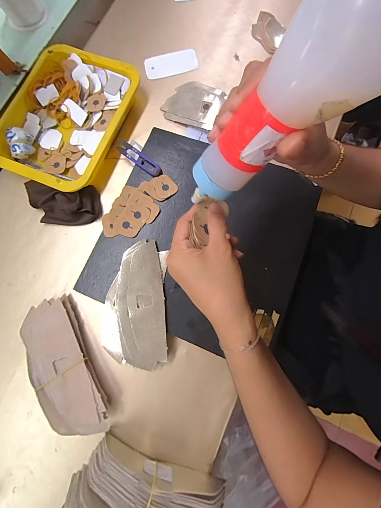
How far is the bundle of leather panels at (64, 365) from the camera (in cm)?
35.5
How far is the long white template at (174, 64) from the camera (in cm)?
48.3
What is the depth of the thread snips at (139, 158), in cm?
41.0
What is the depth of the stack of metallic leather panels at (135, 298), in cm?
35.4
